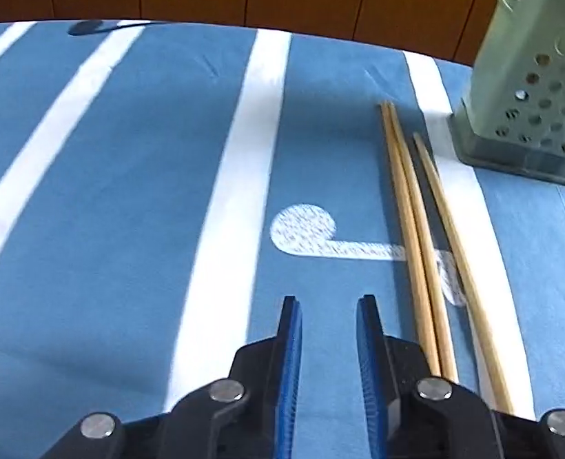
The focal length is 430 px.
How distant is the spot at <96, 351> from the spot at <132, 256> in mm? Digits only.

51

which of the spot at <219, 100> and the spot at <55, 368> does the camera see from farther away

spot at <219, 100>

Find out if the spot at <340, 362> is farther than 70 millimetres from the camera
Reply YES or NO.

YES

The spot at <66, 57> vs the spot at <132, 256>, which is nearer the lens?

spot at <132, 256>

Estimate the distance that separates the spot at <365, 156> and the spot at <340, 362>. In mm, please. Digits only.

137

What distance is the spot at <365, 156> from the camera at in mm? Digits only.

259

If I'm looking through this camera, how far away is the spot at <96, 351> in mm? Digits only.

164

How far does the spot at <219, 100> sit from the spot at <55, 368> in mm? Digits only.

199

